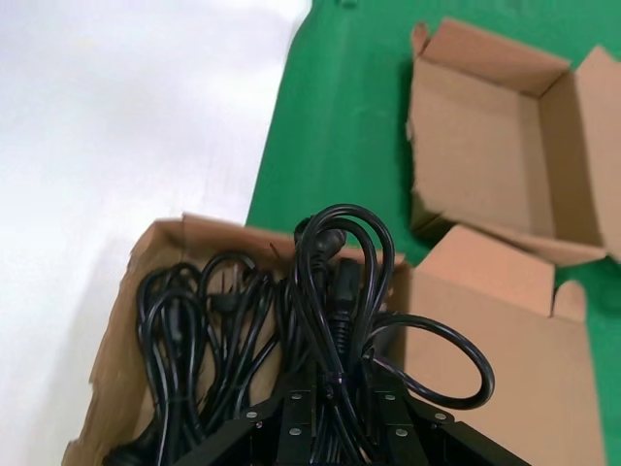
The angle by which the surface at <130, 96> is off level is 0 degrees.
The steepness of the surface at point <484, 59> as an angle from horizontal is 82 degrees.
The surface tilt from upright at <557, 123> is 6 degrees.
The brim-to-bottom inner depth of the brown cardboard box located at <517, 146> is 52 mm.
